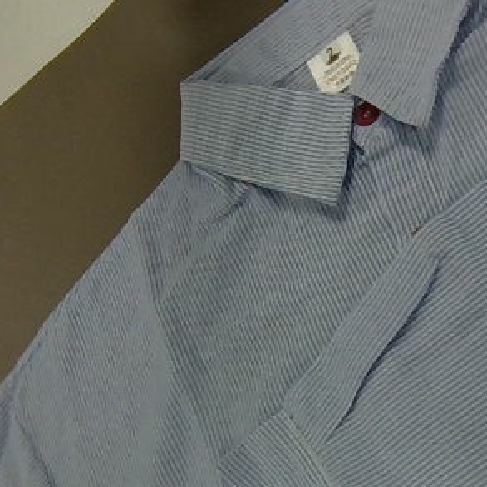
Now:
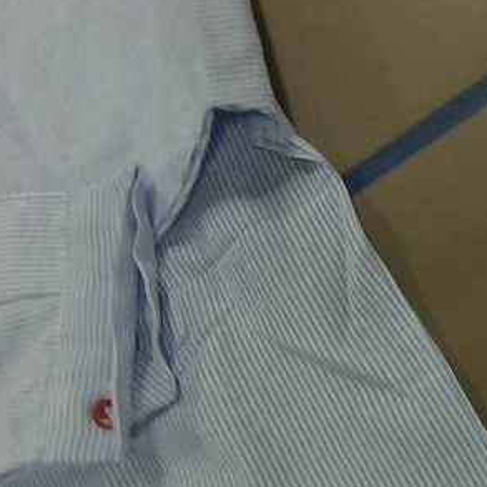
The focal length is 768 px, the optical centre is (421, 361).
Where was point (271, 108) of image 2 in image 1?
out of view
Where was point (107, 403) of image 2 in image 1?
out of view
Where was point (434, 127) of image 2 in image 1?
out of view
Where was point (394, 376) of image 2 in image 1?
out of view
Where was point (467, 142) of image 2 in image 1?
out of view
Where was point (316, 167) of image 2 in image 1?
out of view
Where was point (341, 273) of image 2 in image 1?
out of view
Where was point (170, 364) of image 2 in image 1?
out of view
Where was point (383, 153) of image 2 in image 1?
out of view
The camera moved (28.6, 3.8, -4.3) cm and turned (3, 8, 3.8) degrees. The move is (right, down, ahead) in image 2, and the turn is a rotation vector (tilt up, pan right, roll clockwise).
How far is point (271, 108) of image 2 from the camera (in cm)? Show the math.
Match in image 1: out of view, so can't triangulate
Depth by eye ≈ 27.7 cm
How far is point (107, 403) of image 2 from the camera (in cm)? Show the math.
Match in image 1: out of view, so can't triangulate
Depth by eye ≈ 29.3 cm
